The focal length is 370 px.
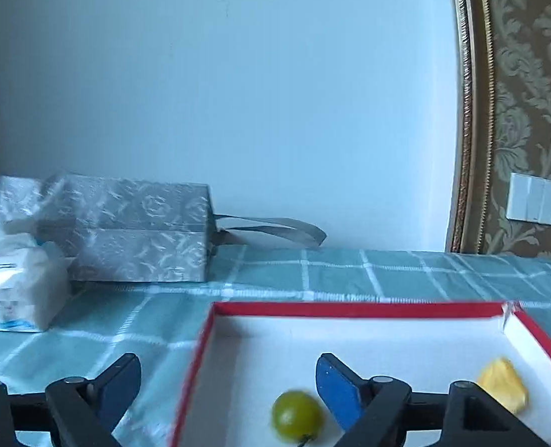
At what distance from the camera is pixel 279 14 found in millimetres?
637

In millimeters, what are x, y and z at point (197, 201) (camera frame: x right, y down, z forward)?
(-90, -26, 428)

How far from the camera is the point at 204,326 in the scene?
0.962 feet

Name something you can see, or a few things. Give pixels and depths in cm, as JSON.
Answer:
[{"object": "red tray", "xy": [359, 309], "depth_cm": 34.8}, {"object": "green tomato", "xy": [296, 414], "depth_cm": 20.3}, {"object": "worktop", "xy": [308, 277], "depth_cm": 47.6}, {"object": "silver bag", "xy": [127, 233], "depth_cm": 42.8}]

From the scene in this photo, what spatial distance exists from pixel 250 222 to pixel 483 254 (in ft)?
1.526

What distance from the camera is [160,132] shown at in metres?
0.699

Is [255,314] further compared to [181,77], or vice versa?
[181,77]

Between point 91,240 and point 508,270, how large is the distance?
0.622 meters

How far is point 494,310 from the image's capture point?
13.71 inches

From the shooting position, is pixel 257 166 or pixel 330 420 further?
pixel 257 166

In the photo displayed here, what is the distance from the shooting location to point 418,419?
0.087m

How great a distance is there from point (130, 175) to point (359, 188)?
1.496ft

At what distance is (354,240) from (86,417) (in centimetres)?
70.7

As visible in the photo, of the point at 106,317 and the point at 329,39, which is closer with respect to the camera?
the point at 106,317

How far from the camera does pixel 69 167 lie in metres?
0.714

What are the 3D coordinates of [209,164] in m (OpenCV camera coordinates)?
(-0.125, -0.116, 0.715)

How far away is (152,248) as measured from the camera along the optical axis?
430mm

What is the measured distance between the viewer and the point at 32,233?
1.205 ft
